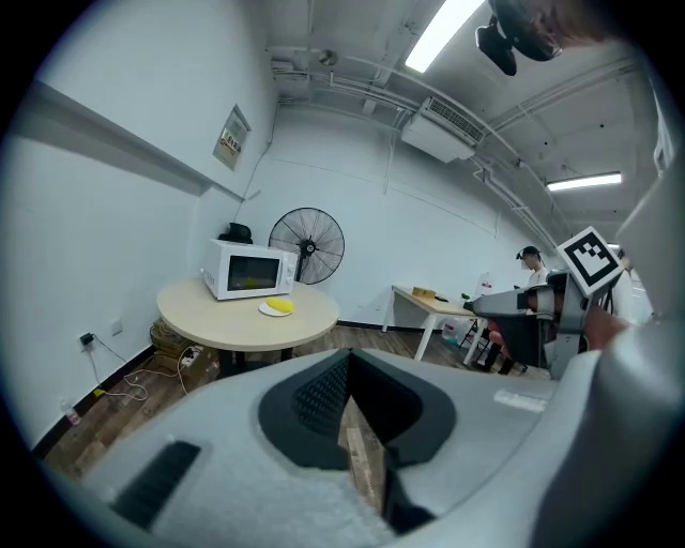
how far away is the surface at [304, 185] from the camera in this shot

Its depth is about 1.98 meters.

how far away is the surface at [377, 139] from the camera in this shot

Its depth is about 2.03 meters.

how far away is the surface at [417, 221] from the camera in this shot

Its depth is about 2.31 meters.

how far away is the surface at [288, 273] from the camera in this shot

Its depth is about 0.92 meters.

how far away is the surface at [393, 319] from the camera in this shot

Its depth is about 2.46 meters.

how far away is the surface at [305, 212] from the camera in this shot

Its depth is about 1.49 meters.

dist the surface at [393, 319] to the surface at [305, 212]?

Approximately 2.01 meters.

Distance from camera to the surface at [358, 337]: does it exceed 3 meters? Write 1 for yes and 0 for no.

0

